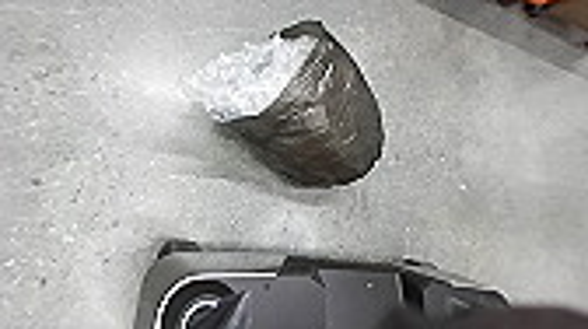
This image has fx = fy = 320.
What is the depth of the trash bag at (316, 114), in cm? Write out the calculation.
Physical size: about 25.9 cm
Opposite edges: (280, 169), (352, 62)
Apparent size = sqrt((352 - 280)^2 + (169 - 62)^2) = 129 px
Distance from the camera = focal length * physical size / apparent size = 320 * 25.9 / 129 = 64.2 cm
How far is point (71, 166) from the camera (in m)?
0.610
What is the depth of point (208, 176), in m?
0.703
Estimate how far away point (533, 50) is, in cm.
131.5
